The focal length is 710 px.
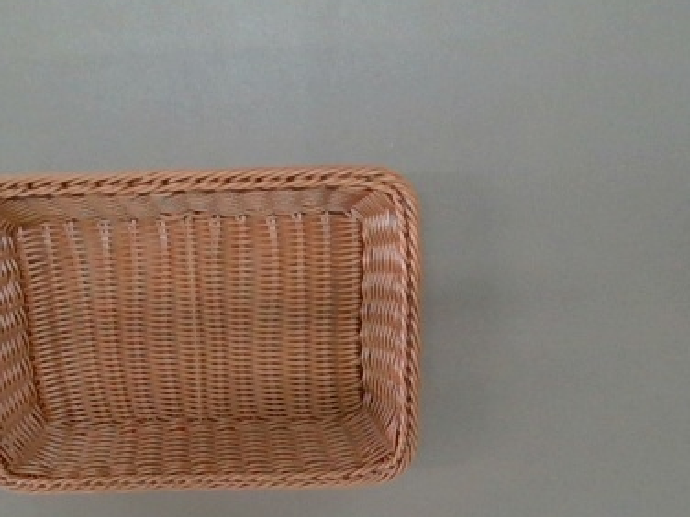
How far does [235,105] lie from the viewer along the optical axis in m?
0.548

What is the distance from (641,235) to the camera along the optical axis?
1.948ft

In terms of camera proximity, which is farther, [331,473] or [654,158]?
[654,158]

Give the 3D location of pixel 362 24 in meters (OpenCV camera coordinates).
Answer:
(0.011, -0.171, 0.548)

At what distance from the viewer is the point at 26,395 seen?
55.3 cm

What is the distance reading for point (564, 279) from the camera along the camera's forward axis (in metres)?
0.593

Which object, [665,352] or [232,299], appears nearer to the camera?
[232,299]

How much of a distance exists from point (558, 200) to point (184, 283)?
0.990ft

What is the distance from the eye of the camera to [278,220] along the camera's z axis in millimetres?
563

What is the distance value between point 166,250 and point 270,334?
0.108 meters

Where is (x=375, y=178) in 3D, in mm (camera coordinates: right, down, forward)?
(20, -54, 507)

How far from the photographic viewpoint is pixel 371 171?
0.506 metres

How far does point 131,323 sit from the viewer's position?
565mm

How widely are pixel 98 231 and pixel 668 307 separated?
1.524ft

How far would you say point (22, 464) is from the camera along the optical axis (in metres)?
0.530

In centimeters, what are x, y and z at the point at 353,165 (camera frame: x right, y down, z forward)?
(0.4, -6.3, 50.7)

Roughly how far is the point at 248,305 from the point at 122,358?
11.5cm

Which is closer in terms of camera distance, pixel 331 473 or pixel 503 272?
pixel 331 473

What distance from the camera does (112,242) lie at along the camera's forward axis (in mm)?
553

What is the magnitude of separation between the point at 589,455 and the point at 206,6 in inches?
18.91

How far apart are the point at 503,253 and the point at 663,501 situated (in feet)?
0.887
